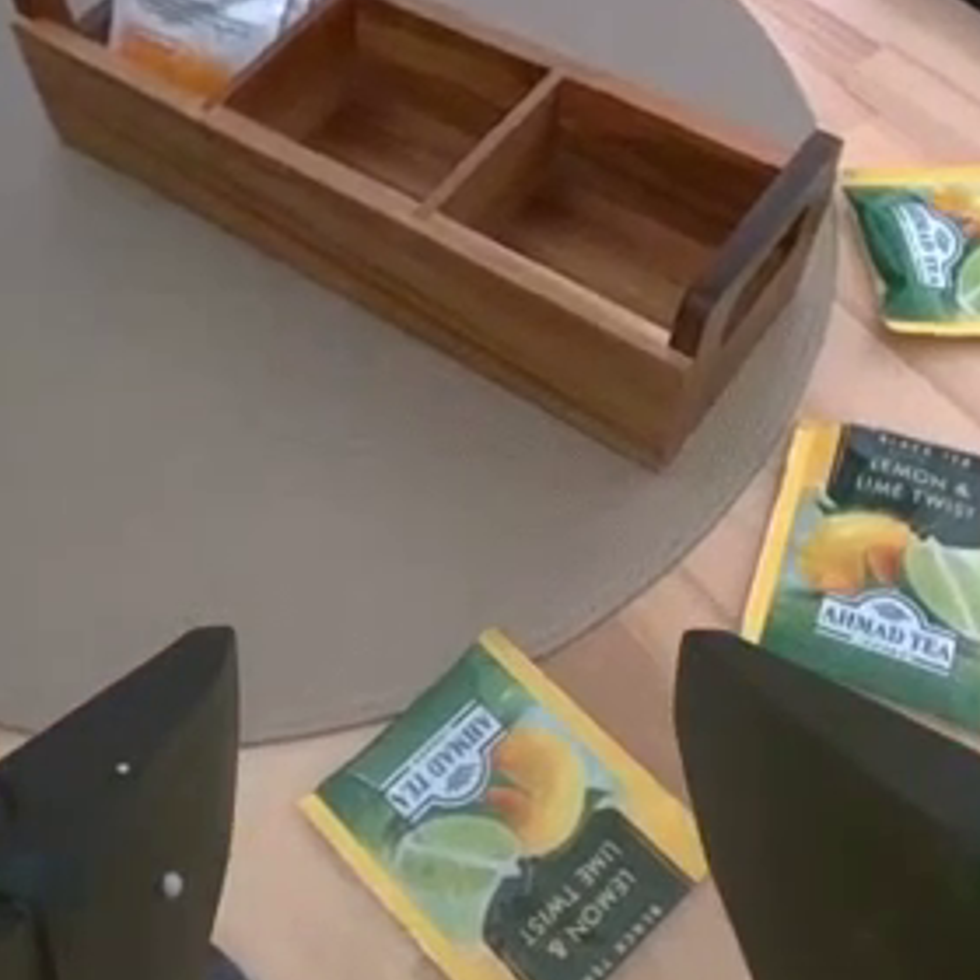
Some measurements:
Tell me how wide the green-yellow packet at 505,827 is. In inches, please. 2.9
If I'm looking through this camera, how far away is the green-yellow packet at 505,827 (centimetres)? 26.5
